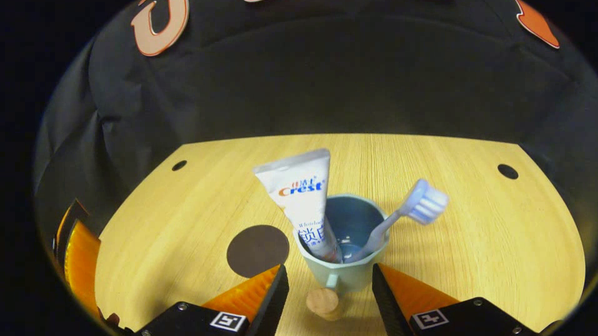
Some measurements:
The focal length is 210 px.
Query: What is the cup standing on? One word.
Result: Table
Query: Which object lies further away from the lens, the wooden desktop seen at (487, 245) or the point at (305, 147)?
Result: point at (305, 147)
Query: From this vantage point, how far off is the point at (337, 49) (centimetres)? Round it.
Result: 28
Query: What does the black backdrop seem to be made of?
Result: Fabric or similar sheeting
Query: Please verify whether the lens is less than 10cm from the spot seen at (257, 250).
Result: no
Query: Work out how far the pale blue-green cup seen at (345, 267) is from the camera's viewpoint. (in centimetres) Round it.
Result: 12
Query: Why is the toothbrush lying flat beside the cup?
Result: It isn't lying beside the cup; it's leaning inside it.
